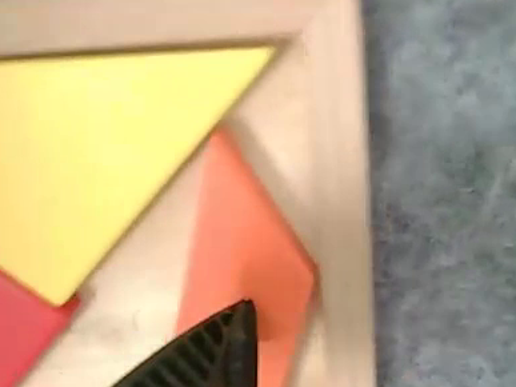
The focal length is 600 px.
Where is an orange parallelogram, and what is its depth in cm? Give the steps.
Position in the image: (248, 259)
Edge pixels: (183, 283), (311, 304)
Span in the image = sqrt((311 - 183)**2 + (304 - 283)**2) = 130 px
True span ~ 2.8 cm
Depth = focal length * true span / span in the image = 600 * 2.8 / 130 = 12.9 cm
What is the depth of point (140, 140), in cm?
11.5
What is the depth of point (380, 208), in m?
0.13
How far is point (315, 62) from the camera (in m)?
0.11
